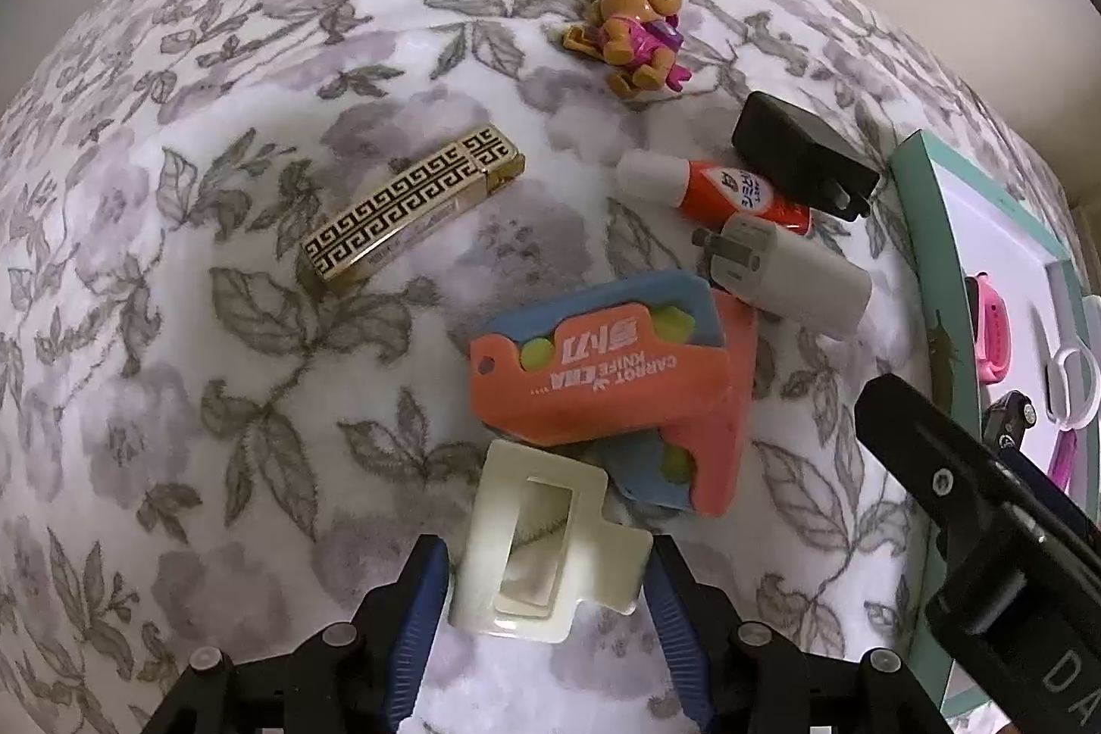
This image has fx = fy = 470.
Checking the floral cloth at (179, 451) against the cream clip at (595, 557), the one with less depth is the cream clip.
The cream clip at (595, 557) is roughly 2 inches across.
From the floral cloth at (179, 451) to the cream clip at (595, 557) it is 6 inches.
